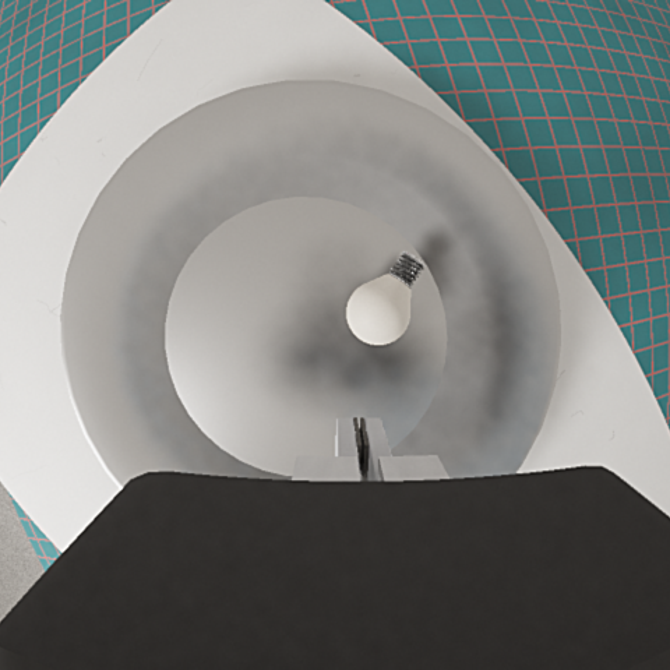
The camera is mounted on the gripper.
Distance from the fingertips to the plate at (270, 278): 8.1 centimetres.
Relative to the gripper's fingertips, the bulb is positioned 1.0 centimetres to the right, 4.8 centimetres up and 1.6 centimetres forward.
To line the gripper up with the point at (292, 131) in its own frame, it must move 12.3 centimetres up.
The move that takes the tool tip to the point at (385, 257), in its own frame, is 1.4 centimetres to the right, 6.6 centimetres up and 4.3 centimetres forward.
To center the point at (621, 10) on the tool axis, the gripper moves 18.8 centimetres to the right and 25.2 centimetres up.
